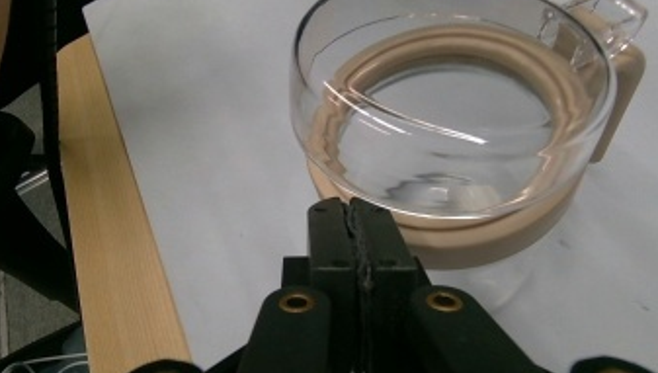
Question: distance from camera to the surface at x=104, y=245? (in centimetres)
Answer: 26.2 cm

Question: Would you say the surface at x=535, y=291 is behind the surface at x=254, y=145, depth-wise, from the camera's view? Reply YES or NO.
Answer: NO

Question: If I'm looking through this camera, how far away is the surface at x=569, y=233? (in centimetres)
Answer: 19.1 cm

